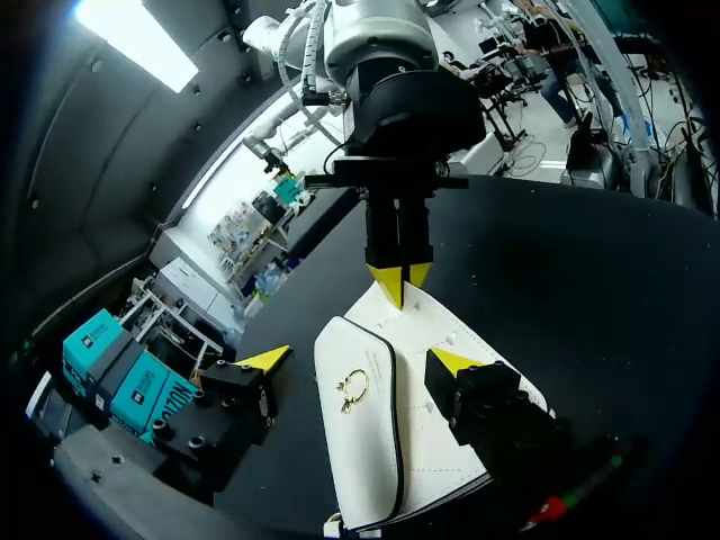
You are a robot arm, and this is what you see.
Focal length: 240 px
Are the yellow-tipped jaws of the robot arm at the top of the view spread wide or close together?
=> They are close together.
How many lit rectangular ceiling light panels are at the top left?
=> There is one lit panel at the top left.
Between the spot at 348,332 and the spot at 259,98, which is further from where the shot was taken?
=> Probably the spot at 259,98.
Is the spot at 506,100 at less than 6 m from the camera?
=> Yes.
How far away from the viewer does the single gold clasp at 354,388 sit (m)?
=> It's roughly 0.16 m from the lens.
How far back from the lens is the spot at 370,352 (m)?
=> Around 0.17 m.
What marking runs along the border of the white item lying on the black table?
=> A line of stitching runs along its border.
